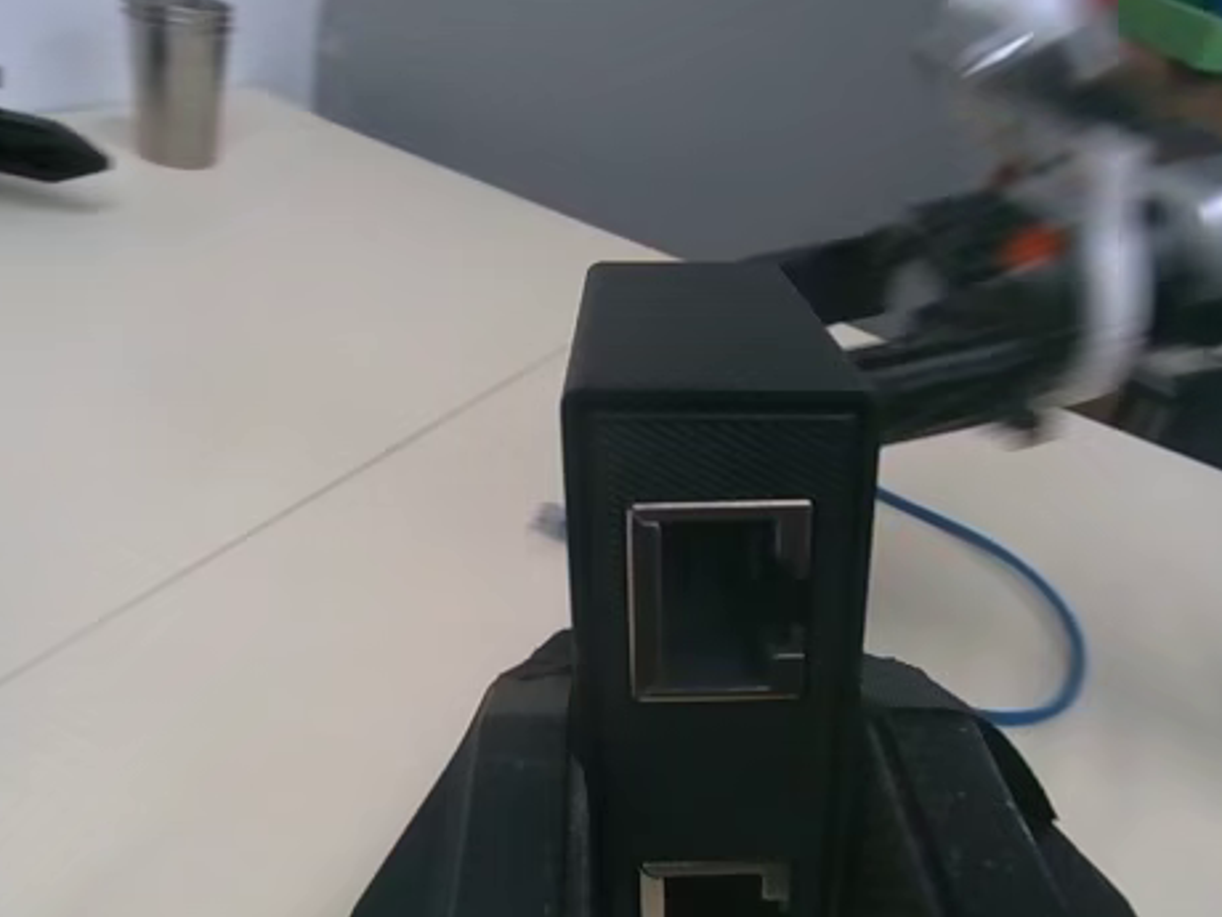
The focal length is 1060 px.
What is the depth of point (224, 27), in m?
0.595
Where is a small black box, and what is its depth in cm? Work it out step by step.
Location: (718, 418)
Edges: (577, 663), (859, 663)
Span in the image = 859 - 577 = 282 px
Actual span ~ 2.0 cm
Depth = focal length * actual span / span in the image = 1060 * 2.0 / 282 = 7.5 cm
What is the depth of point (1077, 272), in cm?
27.1
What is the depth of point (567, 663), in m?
0.093
